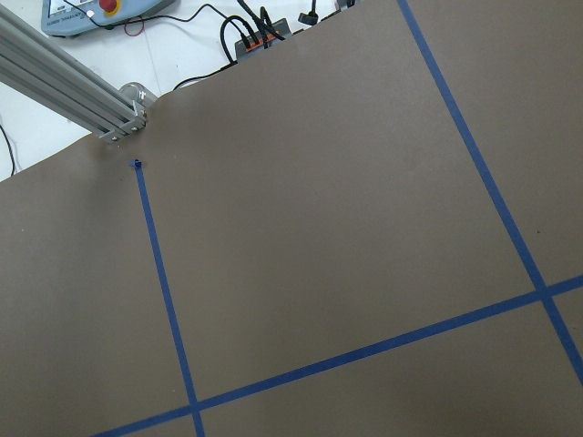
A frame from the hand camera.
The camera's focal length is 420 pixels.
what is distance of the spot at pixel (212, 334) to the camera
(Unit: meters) The depth is 0.500 meters.
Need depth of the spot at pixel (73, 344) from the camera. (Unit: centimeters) The depth is 55.3 centimeters.
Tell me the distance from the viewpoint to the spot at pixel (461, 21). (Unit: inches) The camera is 19.4 inches from the spot at pixel (461, 21).
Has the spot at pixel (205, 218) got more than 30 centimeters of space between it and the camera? Yep
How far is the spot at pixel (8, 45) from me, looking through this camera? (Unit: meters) Roughly 0.404 meters from the viewpoint.
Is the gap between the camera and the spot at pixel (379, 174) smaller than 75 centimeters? Yep
